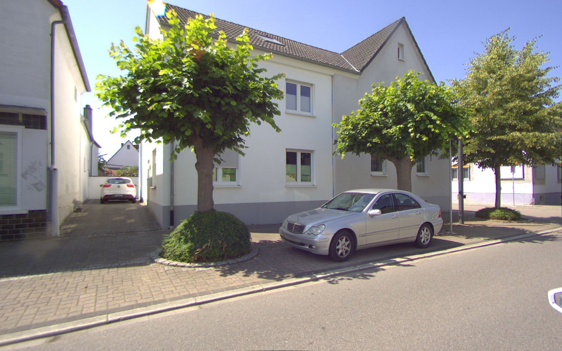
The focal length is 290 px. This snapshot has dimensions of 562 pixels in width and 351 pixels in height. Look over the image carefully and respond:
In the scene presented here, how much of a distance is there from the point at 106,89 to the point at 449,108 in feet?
31.2

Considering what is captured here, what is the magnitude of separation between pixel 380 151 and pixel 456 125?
231cm

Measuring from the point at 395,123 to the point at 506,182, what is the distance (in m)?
21.8

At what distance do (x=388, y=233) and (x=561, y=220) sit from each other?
35.1 feet

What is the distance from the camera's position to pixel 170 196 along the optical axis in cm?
906

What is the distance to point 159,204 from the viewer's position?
30.3ft

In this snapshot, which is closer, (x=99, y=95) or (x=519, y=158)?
(x=99, y=95)

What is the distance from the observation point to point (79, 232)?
26.2ft

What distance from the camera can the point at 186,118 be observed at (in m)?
5.77

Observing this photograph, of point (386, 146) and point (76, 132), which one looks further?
point (76, 132)

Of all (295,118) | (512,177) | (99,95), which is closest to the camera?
(99,95)

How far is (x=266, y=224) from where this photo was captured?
33.7 feet

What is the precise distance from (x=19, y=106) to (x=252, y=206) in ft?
22.7

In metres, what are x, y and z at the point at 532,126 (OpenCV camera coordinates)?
(11.09, -2.19, 12.81)

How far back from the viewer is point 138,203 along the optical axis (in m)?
13.9

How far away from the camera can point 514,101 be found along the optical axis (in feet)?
38.6

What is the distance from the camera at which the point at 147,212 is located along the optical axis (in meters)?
11.3

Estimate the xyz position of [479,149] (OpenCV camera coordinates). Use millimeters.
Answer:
(9019, -1263, 13258)

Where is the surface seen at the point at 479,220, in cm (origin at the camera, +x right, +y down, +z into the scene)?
(831, 173, 1218)

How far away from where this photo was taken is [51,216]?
7.56 meters

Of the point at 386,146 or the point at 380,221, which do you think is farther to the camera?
the point at 386,146

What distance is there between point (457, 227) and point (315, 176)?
5.45m

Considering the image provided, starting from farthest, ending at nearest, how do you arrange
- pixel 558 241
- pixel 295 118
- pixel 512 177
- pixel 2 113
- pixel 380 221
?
pixel 512 177 → pixel 295 118 → pixel 558 241 → pixel 2 113 → pixel 380 221
